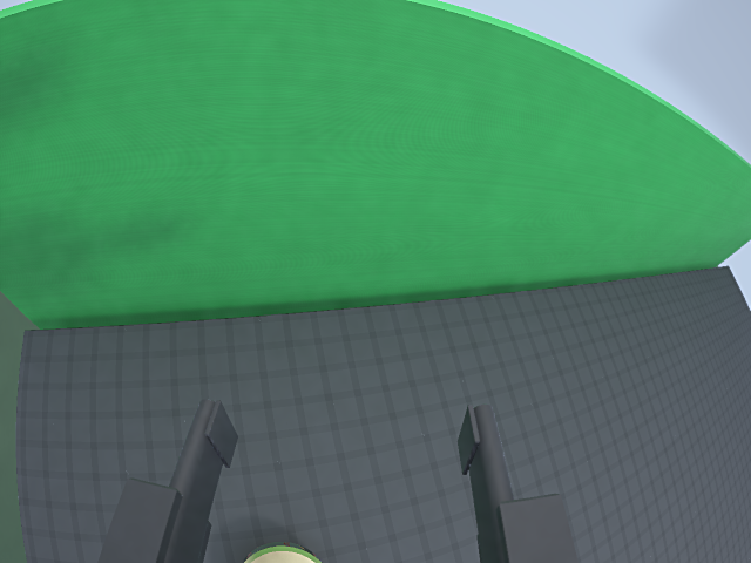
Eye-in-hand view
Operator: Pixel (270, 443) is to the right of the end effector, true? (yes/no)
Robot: No.
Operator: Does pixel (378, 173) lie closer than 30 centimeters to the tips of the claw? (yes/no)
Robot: Yes.
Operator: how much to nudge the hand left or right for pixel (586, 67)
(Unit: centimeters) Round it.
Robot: 17 centimeters to the right.
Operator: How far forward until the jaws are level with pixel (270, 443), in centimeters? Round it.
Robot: 12 centimeters.
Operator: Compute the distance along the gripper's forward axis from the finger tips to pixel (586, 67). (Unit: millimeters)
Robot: 204 millimeters.
